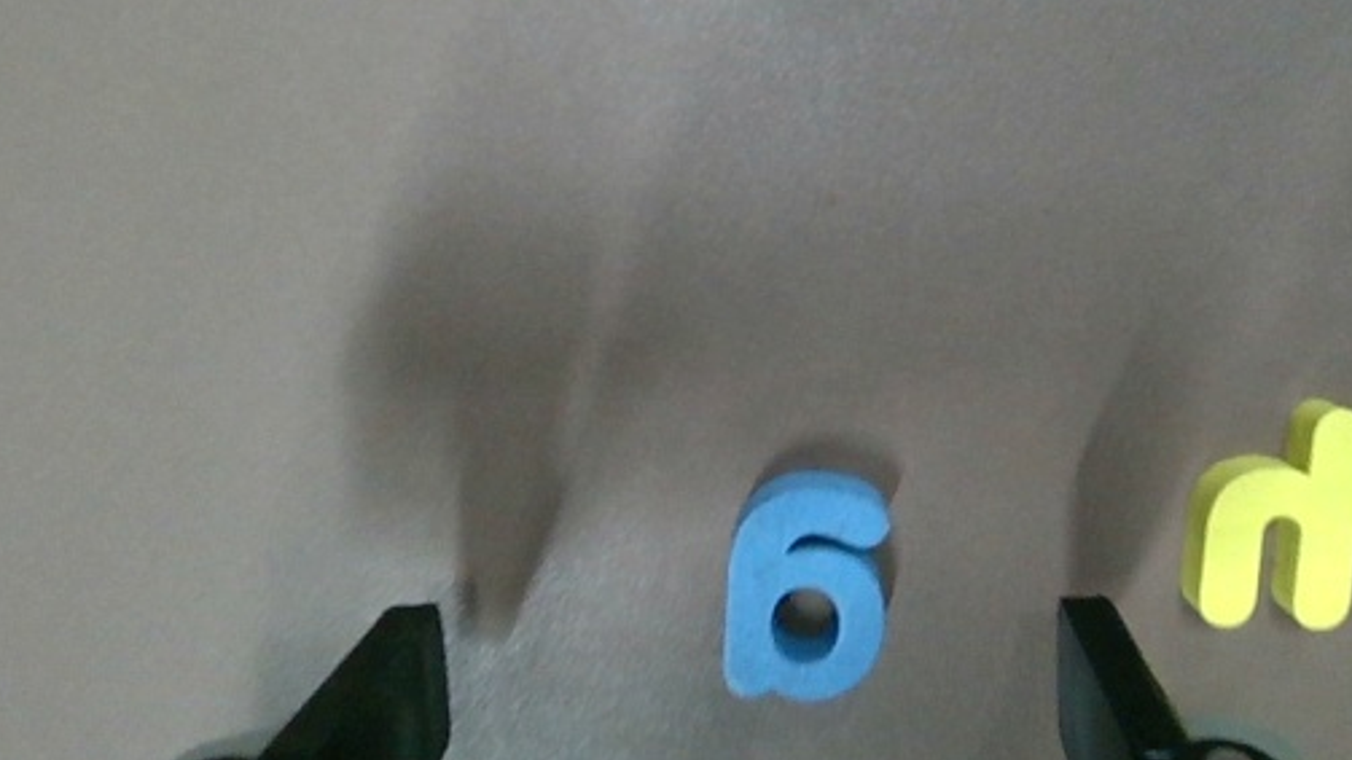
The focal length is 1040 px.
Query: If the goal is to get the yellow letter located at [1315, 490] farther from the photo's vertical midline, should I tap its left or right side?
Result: Left.
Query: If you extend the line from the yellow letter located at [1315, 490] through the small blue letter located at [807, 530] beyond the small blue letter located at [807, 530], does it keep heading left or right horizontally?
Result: Left.
